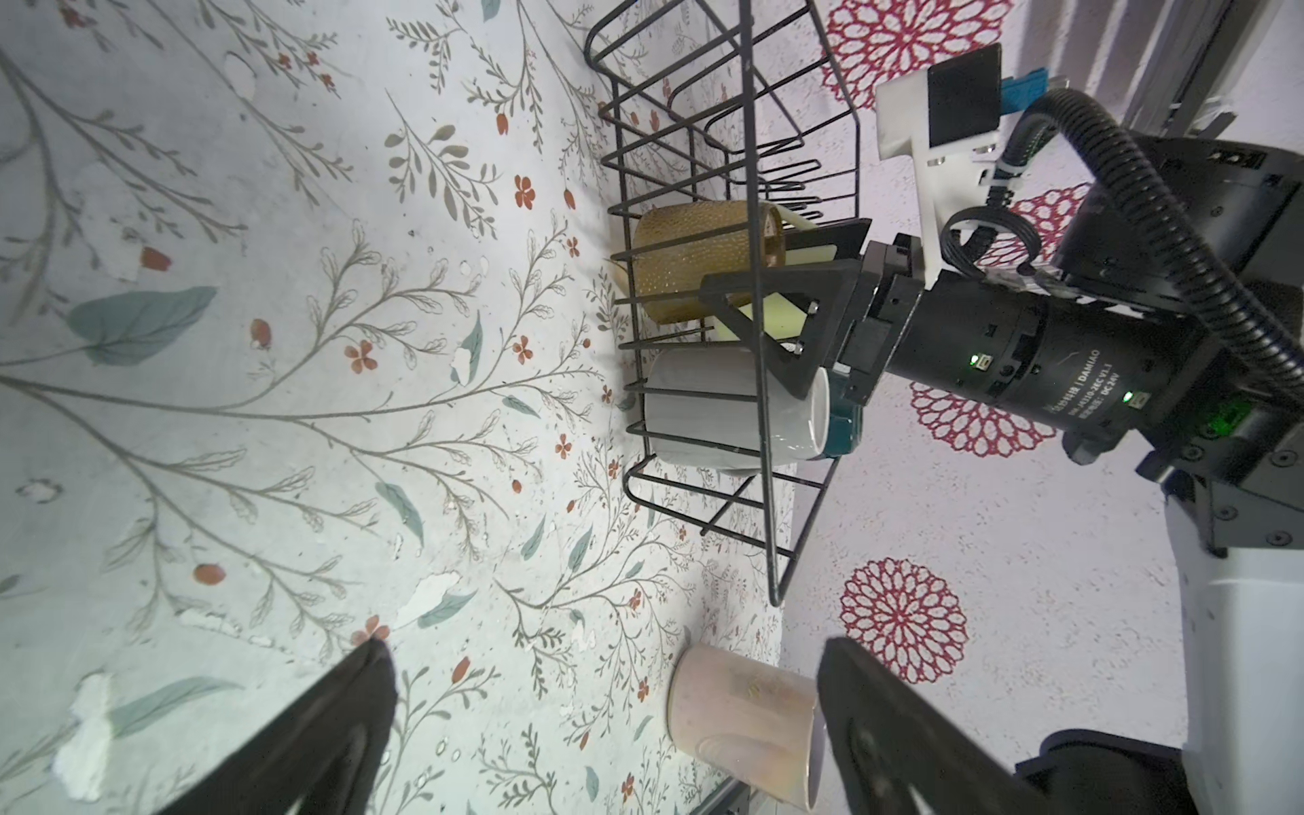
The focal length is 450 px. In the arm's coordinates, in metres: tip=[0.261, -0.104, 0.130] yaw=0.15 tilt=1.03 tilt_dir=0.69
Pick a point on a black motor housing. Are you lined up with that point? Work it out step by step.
Black motor housing: pixel (1023, 354)
Where the gripper would land if lowered straight down: (320, 553)
Error right in the image ≈ 0.213 m
Error up in the image ≈ 0.071 m
Image right, in the arm's axes = (cos(yaw), sin(yaw)) = (cos(0.15), sin(0.15)) = (0.989, 0.149)
Image up, in the arm's axes = (-sin(yaw), cos(yaw)) = (-0.149, 0.989)
Move = error right * image right + error up * image up = 0.213 * (0.989, 0.149) + 0.071 * (-0.149, 0.989) = (0.200, 0.102) m
New position = tip + move = (0.261, -0.104) + (0.200, 0.102) = (0.461, -0.002) m
Length of the move = sqrt(0.200^2 + 0.102^2) = 0.225 m
Lined up (within 0.02 m)? 0.225 >= 0.02, so no
